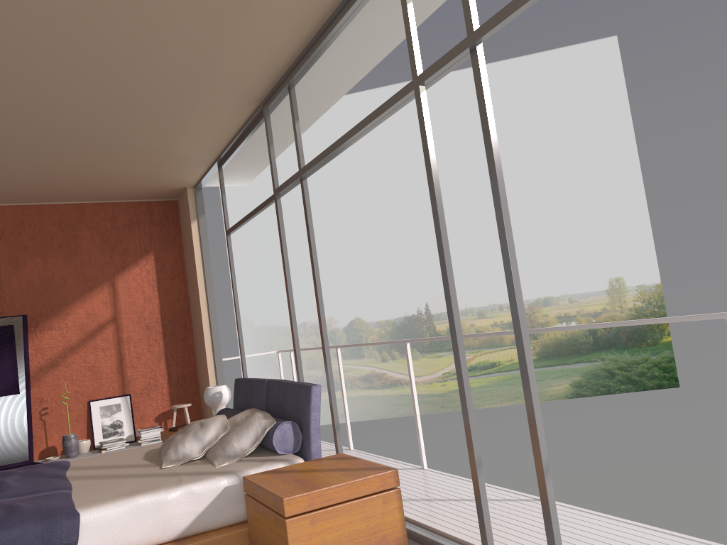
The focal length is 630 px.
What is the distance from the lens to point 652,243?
72.5 ft

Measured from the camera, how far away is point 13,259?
709 cm

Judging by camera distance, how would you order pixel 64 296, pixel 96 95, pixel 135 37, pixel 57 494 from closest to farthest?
pixel 57 494 → pixel 135 37 → pixel 96 95 → pixel 64 296

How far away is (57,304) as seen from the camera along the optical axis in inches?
285

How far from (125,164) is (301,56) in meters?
2.78

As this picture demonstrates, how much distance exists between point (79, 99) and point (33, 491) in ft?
9.00

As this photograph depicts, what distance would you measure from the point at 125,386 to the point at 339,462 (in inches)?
197

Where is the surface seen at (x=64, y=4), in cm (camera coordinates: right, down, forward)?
(-161, -144, 338)

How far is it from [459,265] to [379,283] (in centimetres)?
313

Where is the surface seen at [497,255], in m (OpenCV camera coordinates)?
(4.95, -0.62, 23.27)

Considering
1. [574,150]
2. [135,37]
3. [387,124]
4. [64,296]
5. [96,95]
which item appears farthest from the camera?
[387,124]

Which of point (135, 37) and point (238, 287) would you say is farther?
point (238, 287)

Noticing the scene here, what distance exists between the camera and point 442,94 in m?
24.0

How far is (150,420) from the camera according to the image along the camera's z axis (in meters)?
7.51

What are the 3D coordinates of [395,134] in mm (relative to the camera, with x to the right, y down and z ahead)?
(1250, -5342, 24359)

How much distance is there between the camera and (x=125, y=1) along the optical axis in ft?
11.3

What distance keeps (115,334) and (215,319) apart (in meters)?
1.22

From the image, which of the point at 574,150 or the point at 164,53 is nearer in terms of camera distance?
the point at 164,53

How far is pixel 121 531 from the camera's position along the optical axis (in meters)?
3.00

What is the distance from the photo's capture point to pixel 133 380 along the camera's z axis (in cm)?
748

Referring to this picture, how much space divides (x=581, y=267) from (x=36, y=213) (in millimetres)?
19207

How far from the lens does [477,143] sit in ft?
77.6
